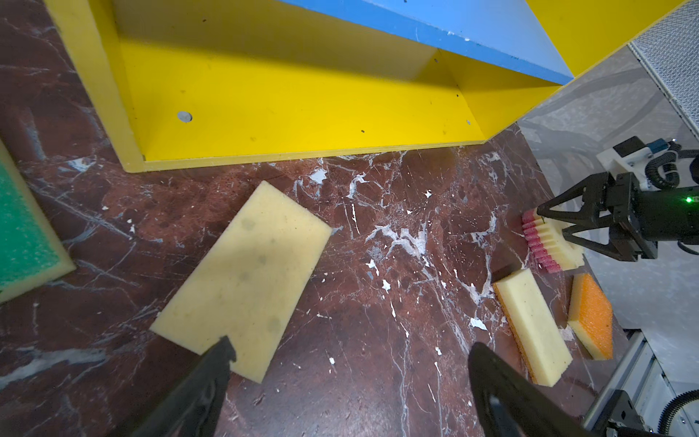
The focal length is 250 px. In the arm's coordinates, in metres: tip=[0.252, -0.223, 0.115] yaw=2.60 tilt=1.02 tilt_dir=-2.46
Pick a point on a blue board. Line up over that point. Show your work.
Blue board: pixel (491, 31)
Going straight down, the gripper lands at: (274, 354)
Error right in the picture ≈ 0.126 m
Error up in the picture ≈ 0.242 m
Picture right, in the arm's axes = (cos(yaw), sin(yaw)) = (cos(2.60), sin(2.60)) = (-0.857, 0.516)
Picture up, in the arm's axes = (-sin(yaw), cos(yaw)) = (-0.516, -0.857)
Move = error right · picture right + error up · picture up = 0.126 · (-0.857, 0.516) + 0.242 · (-0.516, -0.857) = (-0.233, -0.142) m
Target = tip + move = (0.252, -0.223) + (-0.233, -0.142) = (0.019, -0.365) m
Length of the move = √((-0.233)² + (-0.142)²) = 0.273 m
Lined up to begin with (within 0.02 m)? 0.273 ≥ 0.02, so no
